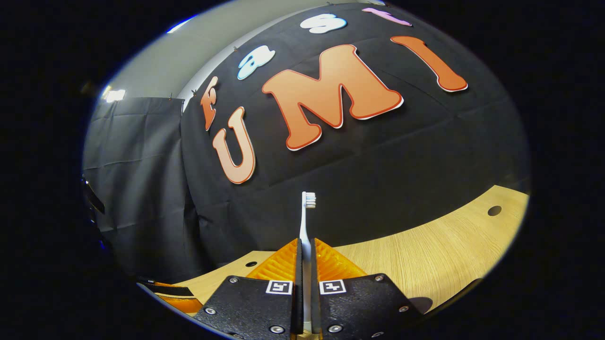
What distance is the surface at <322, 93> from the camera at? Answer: 0.369 metres
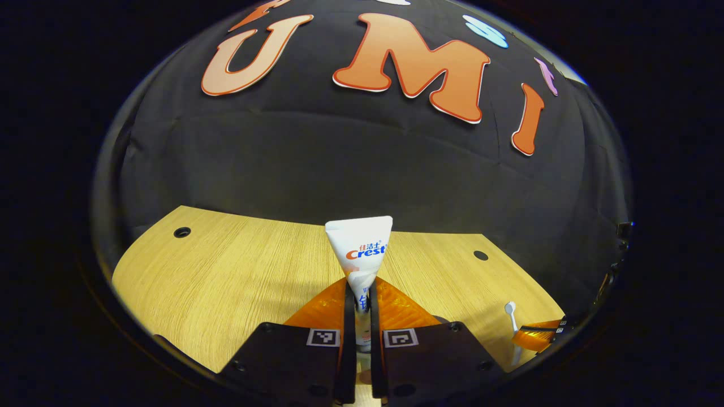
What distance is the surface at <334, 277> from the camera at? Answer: 0.350 metres
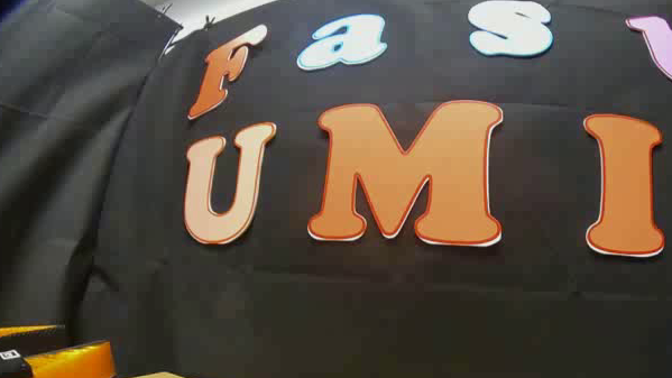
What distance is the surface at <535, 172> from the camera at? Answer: 0.549 metres
